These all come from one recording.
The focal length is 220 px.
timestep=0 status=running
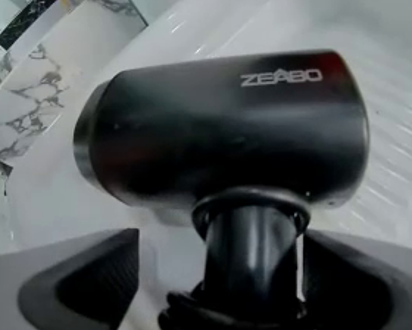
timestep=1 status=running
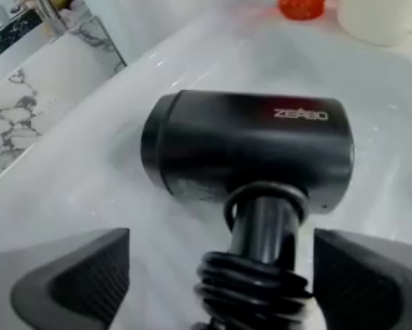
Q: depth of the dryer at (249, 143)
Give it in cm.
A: 12.1
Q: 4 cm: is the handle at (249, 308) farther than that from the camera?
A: yes
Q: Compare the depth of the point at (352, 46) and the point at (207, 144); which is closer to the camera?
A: point at (207, 144)
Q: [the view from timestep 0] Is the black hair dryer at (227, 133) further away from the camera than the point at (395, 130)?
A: no
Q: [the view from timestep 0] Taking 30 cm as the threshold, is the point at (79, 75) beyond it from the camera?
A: yes
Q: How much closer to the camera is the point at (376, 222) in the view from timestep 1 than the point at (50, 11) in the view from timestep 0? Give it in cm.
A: 37.1
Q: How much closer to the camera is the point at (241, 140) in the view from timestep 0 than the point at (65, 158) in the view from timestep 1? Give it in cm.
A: 8.8
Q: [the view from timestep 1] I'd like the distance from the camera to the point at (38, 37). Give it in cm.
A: 52.0
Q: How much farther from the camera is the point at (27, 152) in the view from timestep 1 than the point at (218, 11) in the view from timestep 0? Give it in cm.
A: 2.7
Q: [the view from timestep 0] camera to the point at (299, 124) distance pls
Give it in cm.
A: 8.2
